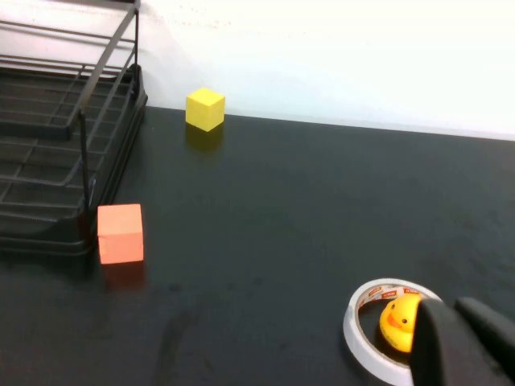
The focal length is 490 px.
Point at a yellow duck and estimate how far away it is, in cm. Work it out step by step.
Position in the image: (398, 321)
Endpoints: (392, 347), (404, 292)
Size in the image = sqrt((404 - 392)^2 + (347 - 292)^2) = 56 px
True size: about 4.5 cm
Depth = focal length * true size / size in the image = 490 * 4.5 / 56 = 39.4 cm
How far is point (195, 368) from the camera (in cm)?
36.2
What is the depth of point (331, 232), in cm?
49.1
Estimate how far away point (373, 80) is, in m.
0.62
